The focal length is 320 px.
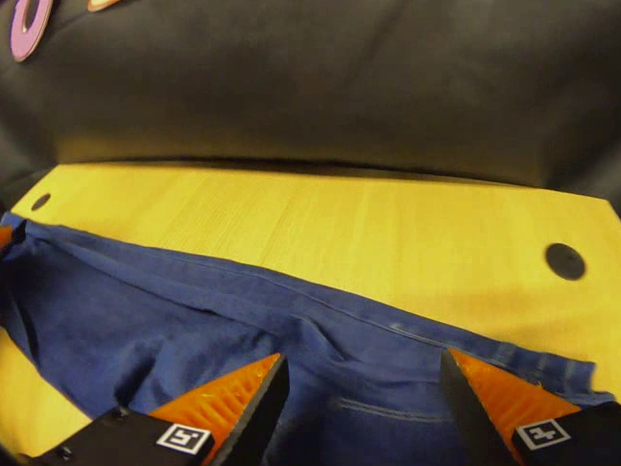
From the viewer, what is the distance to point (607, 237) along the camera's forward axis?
0.256 m

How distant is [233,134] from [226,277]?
223mm

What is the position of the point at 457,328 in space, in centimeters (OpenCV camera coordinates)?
(11.3, 8.6, 21.2)

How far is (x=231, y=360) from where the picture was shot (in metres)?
0.204

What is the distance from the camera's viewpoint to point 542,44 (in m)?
0.189

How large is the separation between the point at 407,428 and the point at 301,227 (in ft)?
0.800

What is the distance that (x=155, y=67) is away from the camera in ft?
1.033

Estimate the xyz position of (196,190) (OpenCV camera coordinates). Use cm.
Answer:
(-16.2, -6.6, 40.9)

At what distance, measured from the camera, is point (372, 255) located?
0.964 feet

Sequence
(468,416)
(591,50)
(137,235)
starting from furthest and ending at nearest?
(137,235)
(591,50)
(468,416)

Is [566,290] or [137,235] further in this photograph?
[137,235]

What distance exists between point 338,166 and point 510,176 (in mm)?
237

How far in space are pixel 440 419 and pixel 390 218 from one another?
0.781 ft

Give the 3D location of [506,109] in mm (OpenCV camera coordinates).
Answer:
(214, -162, 269)

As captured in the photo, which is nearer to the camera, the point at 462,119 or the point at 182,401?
the point at 182,401

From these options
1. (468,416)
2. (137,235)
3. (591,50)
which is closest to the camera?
(468,416)

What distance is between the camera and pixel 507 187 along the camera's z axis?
351 millimetres

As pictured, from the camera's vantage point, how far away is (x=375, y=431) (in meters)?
0.155

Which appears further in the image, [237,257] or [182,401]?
[237,257]

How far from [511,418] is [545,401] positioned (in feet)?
0.059

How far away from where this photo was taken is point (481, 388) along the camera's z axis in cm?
9.2

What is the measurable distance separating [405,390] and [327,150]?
318 mm

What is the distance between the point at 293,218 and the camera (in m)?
0.347
